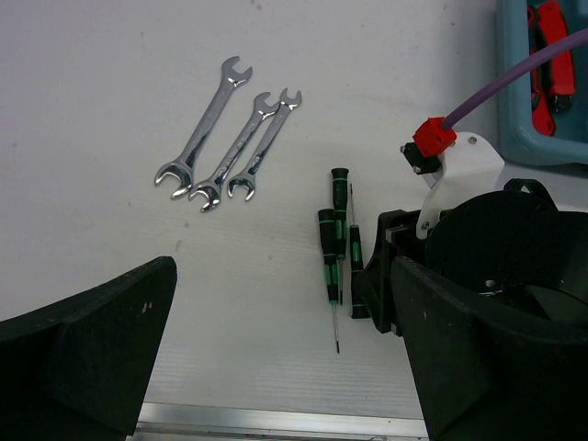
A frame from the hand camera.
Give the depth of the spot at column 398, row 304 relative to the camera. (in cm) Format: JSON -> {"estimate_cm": 14.1}
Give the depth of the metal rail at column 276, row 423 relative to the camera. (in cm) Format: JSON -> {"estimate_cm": 33.8}
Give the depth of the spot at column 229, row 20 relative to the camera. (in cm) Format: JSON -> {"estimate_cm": 42.5}
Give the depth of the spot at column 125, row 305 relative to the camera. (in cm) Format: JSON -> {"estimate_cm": 10.7}
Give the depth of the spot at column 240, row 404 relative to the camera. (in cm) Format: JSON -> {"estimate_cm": 33.7}
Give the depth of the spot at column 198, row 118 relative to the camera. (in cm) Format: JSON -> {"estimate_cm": 39.2}
